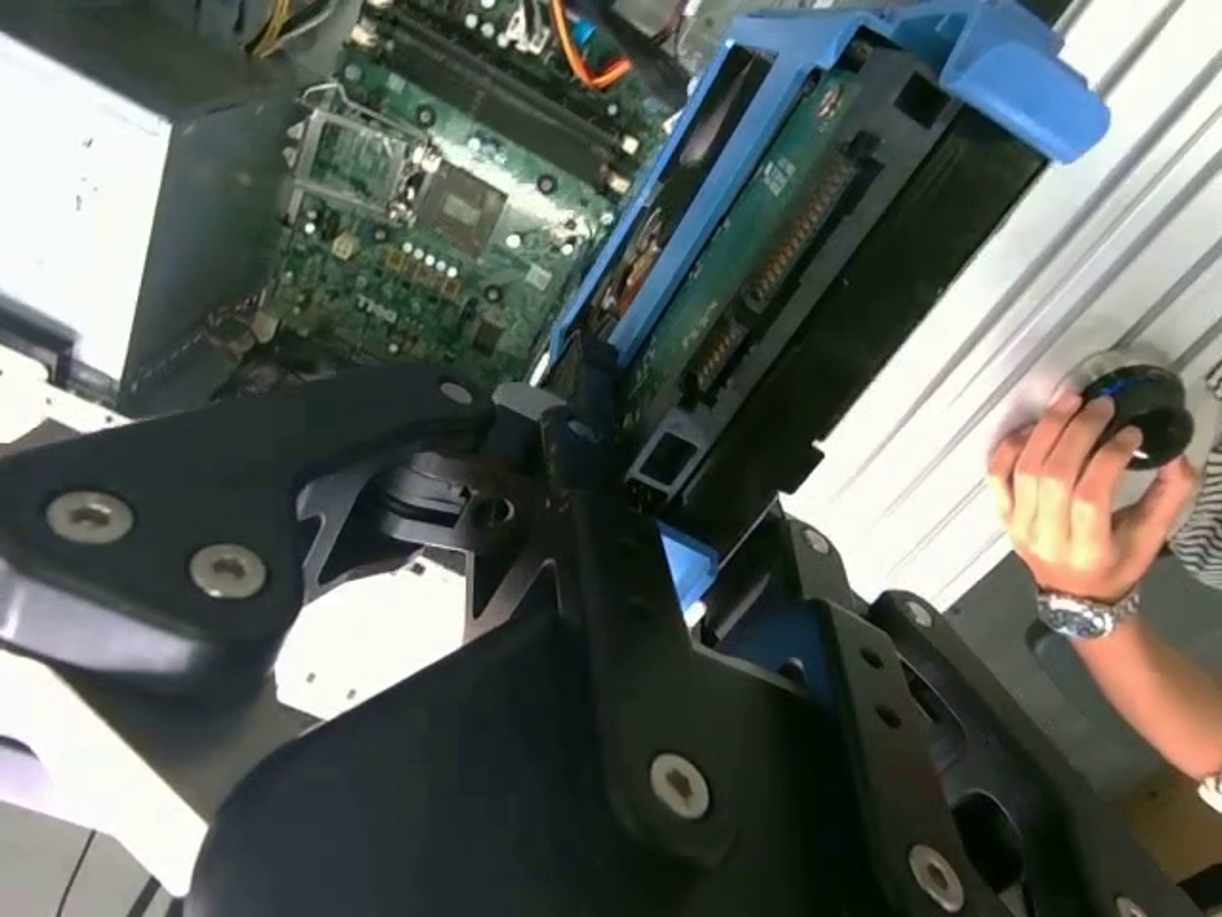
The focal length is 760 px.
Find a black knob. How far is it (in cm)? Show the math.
Location: (1148, 392)
Endpoints: (1122, 367), (1162, 462)
Apparent span = √((1162 − 1122)² + (462 − 367)²) = 103 px
Physical span ≈ 6.1 cm
Distance = focal length × physical span / apparent span = 760 × 6.1 / 103 = 45.0 cm
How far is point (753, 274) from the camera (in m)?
0.113
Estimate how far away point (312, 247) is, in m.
0.458
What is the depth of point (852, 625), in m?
0.102
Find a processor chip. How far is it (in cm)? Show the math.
Location: (461, 209)
Endpoints: (425, 191), (493, 225)
Apparent span = √((493 − 425)² + (225 − 191)²) = 76 px
Physical span ≈ 4.3 cm
Distance = focal length × physical span / apparent span = 760 × 4.3 / 76 = 43.0 cm
